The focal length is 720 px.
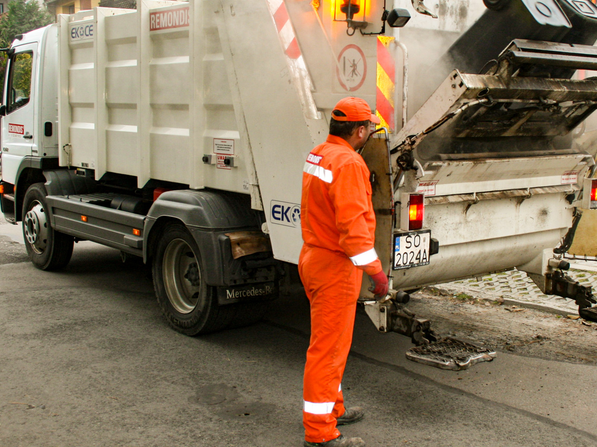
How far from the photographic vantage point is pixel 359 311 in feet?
20.1

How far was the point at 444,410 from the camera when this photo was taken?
4018 mm

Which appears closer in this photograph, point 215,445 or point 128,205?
point 215,445

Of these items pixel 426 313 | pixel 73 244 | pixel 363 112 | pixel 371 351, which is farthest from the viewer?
pixel 73 244

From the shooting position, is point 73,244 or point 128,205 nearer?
point 128,205

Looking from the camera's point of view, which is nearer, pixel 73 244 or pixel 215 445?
pixel 215 445

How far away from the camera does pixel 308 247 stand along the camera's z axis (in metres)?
3.59

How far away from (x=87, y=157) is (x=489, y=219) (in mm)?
3926

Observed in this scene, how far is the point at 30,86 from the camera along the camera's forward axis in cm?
764

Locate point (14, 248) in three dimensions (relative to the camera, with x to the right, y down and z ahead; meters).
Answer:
(-3.52, 0.31, 9.04)

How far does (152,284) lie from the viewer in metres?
7.23

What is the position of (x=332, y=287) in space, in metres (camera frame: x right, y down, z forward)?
(0.16, 0.31, 3.48)

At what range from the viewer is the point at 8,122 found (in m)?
8.22

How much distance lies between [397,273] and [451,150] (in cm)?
80

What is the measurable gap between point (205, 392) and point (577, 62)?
2.87 m

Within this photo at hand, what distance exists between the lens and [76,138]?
7013 millimetres

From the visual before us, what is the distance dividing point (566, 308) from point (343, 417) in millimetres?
2977

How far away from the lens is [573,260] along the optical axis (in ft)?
24.1

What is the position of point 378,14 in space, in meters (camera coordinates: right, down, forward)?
(0.44, -1.14, 3.91)

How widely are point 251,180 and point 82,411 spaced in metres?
1.76

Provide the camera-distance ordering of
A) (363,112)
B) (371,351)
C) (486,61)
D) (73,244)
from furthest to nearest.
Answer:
(73,244)
(371,351)
(486,61)
(363,112)

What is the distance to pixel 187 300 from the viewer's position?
5469 mm

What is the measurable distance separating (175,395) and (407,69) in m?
2.33
